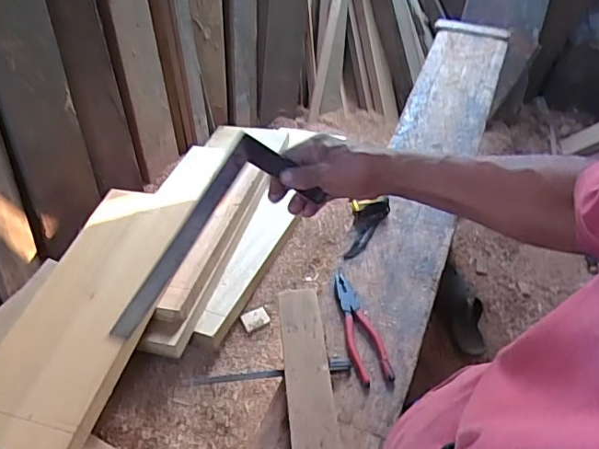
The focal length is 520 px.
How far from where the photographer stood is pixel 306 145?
58.6 centimetres

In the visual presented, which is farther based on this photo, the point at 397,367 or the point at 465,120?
the point at 465,120

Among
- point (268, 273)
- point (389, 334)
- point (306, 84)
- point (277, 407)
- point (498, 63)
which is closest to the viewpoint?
point (277, 407)

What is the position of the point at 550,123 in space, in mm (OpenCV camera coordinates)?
(903, -363, 1920)

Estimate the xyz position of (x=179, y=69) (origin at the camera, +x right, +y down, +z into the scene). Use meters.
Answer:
(-0.279, -0.362, 1.195)

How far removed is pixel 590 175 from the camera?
1.418ft

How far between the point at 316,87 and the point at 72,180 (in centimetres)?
89.7

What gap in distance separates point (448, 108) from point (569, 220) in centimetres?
73.9

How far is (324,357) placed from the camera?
75.5 centimetres

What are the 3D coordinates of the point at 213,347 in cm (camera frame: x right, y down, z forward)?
(-15.9, 22.5, 94.3)

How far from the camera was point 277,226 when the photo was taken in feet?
3.703

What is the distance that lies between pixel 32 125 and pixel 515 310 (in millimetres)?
1320

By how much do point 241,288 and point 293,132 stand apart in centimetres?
56.2

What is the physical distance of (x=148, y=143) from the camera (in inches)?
49.01

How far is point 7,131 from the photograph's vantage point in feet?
2.976

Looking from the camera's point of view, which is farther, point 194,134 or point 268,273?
point 194,134

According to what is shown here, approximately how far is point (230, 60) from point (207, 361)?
2.875ft

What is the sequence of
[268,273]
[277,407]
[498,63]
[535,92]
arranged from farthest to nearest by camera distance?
[535,92]
[498,63]
[268,273]
[277,407]

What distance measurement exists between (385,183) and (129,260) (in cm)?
54.4

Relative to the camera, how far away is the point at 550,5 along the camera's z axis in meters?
1.587

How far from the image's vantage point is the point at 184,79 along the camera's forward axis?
122.0 centimetres

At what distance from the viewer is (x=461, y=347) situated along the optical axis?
1.463m

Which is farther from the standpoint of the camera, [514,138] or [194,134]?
[514,138]
